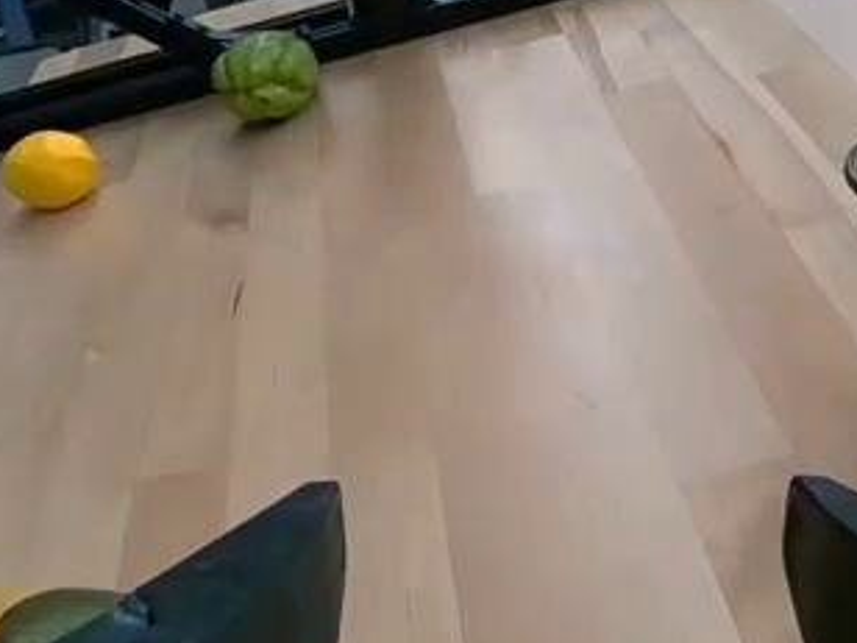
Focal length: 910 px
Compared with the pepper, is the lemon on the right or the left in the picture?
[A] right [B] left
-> [B]
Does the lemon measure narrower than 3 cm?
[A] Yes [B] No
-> [B]
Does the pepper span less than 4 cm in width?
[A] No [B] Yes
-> [A]
